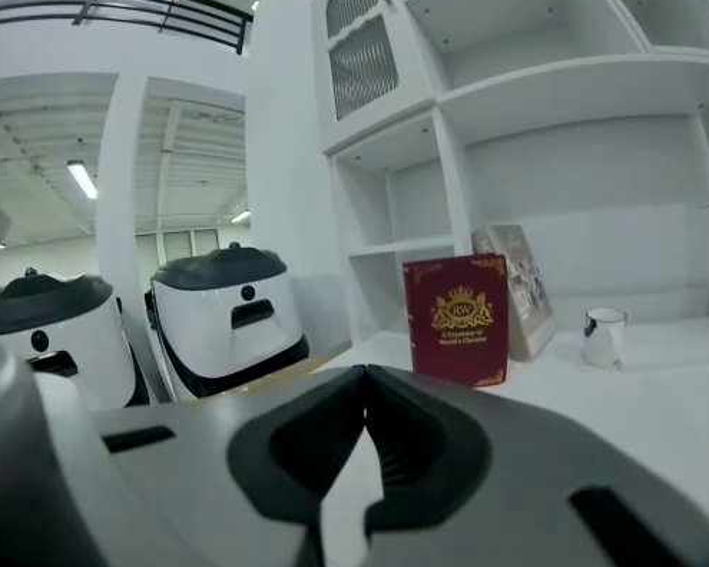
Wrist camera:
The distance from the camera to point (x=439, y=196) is 577 mm.
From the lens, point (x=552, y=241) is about 414 mm away.
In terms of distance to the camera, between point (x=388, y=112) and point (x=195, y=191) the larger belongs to point (x=195, y=191).
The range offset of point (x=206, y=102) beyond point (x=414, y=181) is 646 mm.
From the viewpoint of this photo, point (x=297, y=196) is 1063 mm away.
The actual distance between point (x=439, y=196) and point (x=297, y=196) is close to 764 mm.
